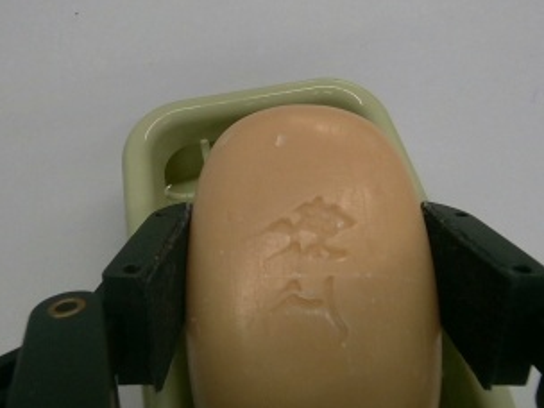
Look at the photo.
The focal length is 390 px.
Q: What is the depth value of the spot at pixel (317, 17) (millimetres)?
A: About 186 millimeters.
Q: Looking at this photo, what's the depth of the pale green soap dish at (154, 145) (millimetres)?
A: About 119 millimeters.
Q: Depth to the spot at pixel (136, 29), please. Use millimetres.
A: About 179 millimeters.
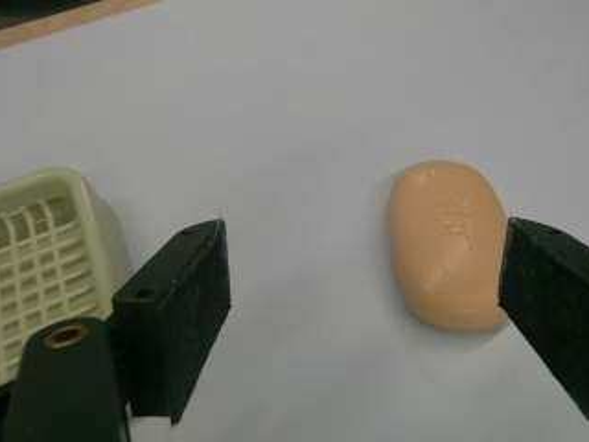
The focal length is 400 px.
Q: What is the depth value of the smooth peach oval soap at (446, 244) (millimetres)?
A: About 175 millimeters.
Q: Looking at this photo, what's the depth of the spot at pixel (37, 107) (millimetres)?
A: About 279 millimeters.
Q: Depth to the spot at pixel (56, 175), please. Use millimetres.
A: About 202 millimeters.
